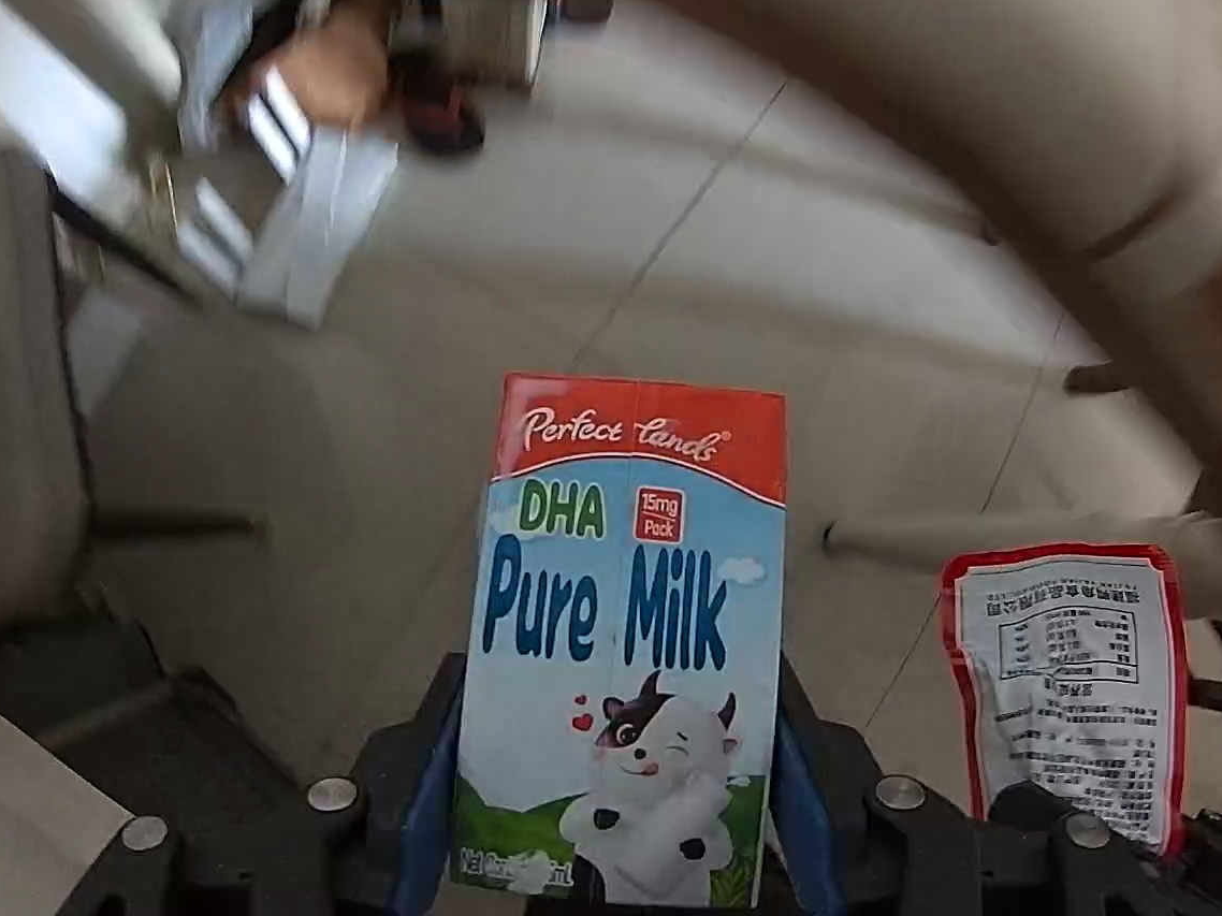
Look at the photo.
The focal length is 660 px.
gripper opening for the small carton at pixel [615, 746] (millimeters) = 47
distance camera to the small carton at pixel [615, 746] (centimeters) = 9.2
